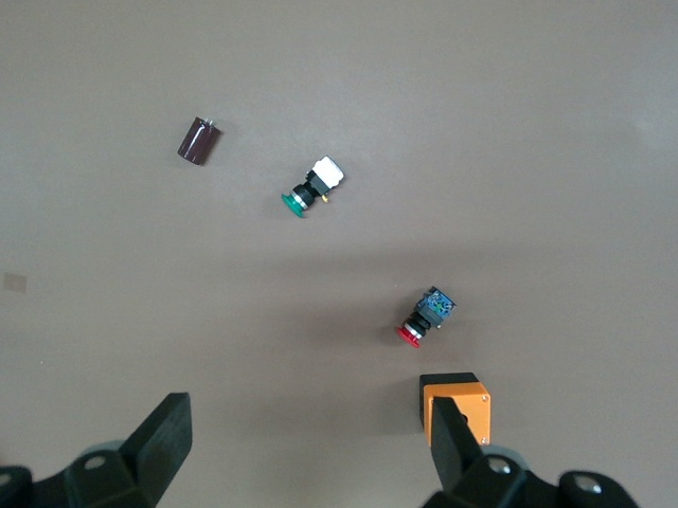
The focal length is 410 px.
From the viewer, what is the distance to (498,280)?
1.794ft

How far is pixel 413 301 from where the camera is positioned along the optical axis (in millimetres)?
551

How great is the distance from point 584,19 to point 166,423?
2.000 ft

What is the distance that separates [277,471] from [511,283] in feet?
1.40

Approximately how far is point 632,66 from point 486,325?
1.220 ft

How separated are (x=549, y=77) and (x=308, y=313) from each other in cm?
42.8

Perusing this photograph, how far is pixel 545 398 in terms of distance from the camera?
1.885 ft

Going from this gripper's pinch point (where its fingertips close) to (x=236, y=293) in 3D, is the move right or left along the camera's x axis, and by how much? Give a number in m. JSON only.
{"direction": "left", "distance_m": 0.130}

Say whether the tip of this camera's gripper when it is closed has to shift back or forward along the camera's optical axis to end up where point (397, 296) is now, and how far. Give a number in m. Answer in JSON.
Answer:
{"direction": "forward", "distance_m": 0.387}

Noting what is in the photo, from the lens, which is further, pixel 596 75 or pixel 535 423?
pixel 535 423

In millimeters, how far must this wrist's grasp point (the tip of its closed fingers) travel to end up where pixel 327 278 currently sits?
384

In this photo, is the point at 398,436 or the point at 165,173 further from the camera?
the point at 398,436

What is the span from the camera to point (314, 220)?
0.53 metres

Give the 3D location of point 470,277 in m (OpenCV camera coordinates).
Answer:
(0.172, 0.030, 0.546)

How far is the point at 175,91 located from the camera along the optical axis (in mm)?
506

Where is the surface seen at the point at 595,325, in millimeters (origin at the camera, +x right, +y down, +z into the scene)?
(348, 96, 557)

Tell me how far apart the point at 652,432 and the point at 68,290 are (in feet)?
2.76

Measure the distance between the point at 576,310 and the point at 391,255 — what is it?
0.27m

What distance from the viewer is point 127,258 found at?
54.1 cm

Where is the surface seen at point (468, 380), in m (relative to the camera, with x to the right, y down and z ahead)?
(0.172, 0.169, 0.551)

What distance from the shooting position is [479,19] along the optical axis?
493mm

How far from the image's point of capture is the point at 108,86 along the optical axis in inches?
19.89

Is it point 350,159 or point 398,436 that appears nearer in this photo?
point 350,159

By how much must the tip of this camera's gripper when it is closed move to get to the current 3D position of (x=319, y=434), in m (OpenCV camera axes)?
(-0.021, 0.196, 0.420)

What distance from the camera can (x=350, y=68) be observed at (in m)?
0.50
